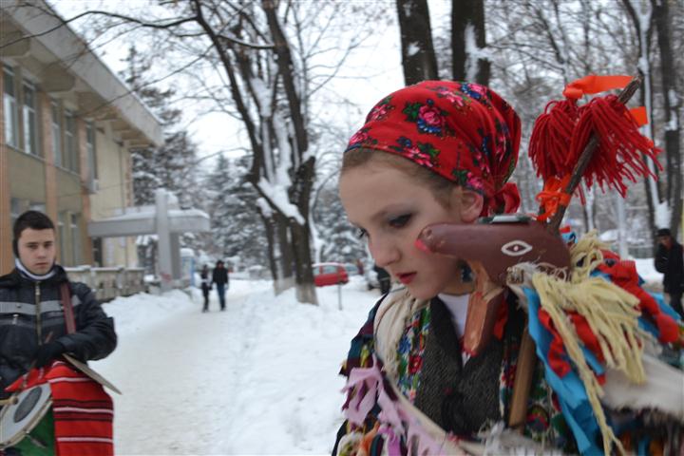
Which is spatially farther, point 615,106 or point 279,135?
point 279,135

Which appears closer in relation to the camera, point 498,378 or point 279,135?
point 498,378

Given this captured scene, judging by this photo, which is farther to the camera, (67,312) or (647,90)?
(647,90)

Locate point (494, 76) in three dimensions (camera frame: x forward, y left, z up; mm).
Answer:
(14195, -3469, 3447)

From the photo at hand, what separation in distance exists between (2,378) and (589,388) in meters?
3.03

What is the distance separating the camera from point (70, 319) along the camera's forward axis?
3322mm

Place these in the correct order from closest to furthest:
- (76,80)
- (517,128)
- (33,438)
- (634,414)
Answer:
(634,414)
(517,128)
(33,438)
(76,80)

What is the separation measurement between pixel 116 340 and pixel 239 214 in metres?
54.0

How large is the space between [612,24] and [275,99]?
9381mm

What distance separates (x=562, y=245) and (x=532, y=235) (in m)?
0.07

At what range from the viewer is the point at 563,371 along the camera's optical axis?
41.6 inches

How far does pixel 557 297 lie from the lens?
110cm

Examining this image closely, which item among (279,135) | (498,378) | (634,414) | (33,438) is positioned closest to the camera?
(634,414)

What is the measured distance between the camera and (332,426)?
5.20 m

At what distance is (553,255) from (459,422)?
389 mm

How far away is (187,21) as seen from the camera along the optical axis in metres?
12.1

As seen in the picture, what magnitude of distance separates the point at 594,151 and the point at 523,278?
1.18ft

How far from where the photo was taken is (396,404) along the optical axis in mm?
1371

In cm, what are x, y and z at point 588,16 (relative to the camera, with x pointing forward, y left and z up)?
(1645, -650, 557)

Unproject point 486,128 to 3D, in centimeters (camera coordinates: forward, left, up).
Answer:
(139, -32, 22)

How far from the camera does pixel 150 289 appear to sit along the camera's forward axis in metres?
25.9

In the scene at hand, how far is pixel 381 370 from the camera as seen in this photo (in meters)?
1.47

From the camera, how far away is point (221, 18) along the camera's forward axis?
46.4 feet
